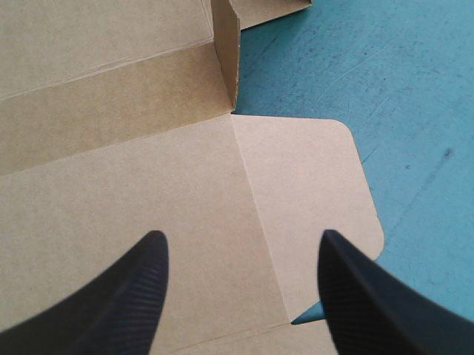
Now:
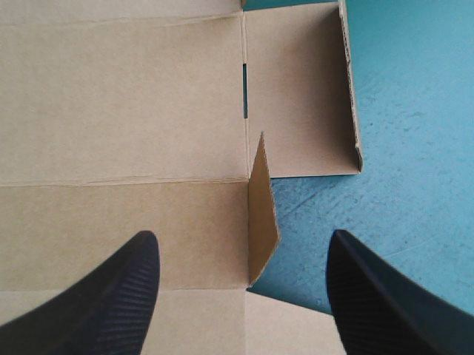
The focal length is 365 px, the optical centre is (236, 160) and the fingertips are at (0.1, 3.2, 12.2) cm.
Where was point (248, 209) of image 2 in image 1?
[218, 60]
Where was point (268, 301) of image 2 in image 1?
[253, 118]
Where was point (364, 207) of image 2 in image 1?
[322, 35]
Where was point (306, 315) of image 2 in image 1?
[289, 123]
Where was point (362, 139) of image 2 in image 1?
out of view
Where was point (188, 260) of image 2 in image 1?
[174, 108]
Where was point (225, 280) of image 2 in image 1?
[211, 112]
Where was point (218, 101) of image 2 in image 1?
out of view
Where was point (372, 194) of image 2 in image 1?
[326, 23]
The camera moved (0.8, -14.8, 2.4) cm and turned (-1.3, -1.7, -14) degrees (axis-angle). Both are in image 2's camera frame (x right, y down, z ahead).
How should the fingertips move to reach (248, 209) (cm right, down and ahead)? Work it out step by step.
Same point in image 1: (218, 60)
Lens distortion: small
Corrected for the turn = (218, 60) rotated by (1.3, 1.7, 14) degrees = (255, 51)
Disparity in y = 51 - 209 = -158 px
Pixels from centre = 51 - 160 = -109 px
Depth = (focal length * move down - pixels from centre * move ahead) / disparity = (365 * (-14.8) - (-109) * 2.4) / (-158) = (-5402 - (-261.6)) / (-158) = -5140.4 / (-158) = 32.5 cm
Right of the camera = (x - centre x) * depth / focal length = (248 - 236) * 32.5 / 365 = 1.1 cm
Down from the camera = (y - centre y) * depth / focal length = (209 - 160) * 32.5 / 365 = 4.4 cm
Offset = (right, down, depth) - fingertips = (1.1, 4.4, 32.5) - (0.1, 3.2, 12.2) = (1.0, 1.2, 20.3) cm
Between the fingers? no
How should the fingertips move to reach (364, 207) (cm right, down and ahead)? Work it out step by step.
Same point in image 1: (322, 35)
Lens distortion: small
Corrected for the turn = (322, 35) rotated by (1.3, 1.7, 14) degrees = (363, 51)
Disparity in y = 51 - 207 = -156 px
Pixels from centre = 51 - 160 = -109 px
Depth = (focal length * move down - pixels from centre * move ahead) / disparity = (365 * (-14.8) - (-109) * 2.4) / (-156) = (-5402 - (-261.6)) / (-156) = -5140.4 / (-156) = 33.0 cm
Right of the camera = (x - centre x) * depth / focal length = (364 - 236) * 33.0 / 365 = 11.6 cm
Down from the camera = (y - centre y) * depth / focal length = (207 - 160) * 33.0 / 365 = 4.2 cm
Offset = (right, down, depth) - fingertips = (11.6, 4.2, 33.0) - (0.1, 3.2, 12.2) = (11.5, 1.0, 20.8) cm
Between the fingers? no
